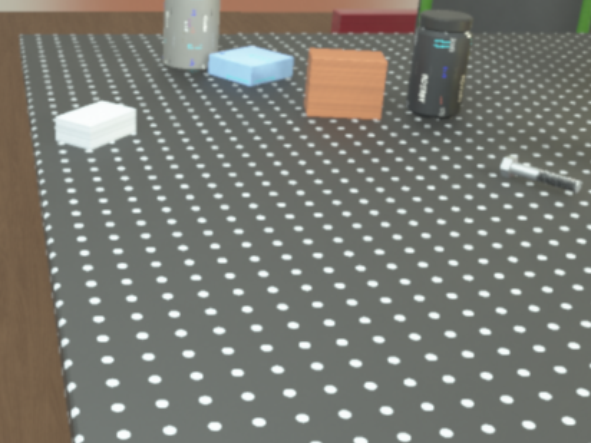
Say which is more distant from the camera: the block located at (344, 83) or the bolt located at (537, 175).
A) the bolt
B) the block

B

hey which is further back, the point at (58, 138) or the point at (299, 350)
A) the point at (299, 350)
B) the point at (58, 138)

B

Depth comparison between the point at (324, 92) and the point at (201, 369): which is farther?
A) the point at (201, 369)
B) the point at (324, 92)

B

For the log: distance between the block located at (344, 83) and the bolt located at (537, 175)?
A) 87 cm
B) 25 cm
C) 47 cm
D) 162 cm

B

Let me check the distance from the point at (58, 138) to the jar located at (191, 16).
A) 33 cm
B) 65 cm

A

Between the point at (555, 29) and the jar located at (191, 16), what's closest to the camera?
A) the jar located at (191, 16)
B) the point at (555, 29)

A

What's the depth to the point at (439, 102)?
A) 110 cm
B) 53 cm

A

